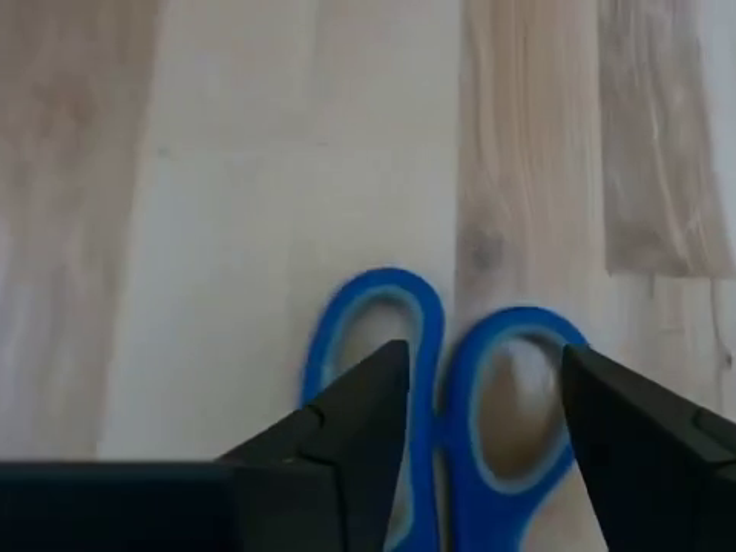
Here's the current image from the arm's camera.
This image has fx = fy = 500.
<question>What is the up/down distance the TCP must travel in the tool frame to align with the blue scissors @ (496, 503)? Round it. Say it as you would aloud.</question>
<answer>Four centimetres down.</answer>
<question>Need depth of the blue scissors @ (496, 503) from the camera. Round it. Say it as you would aloud.</question>
<answer>Thirteen centimetres.</answer>
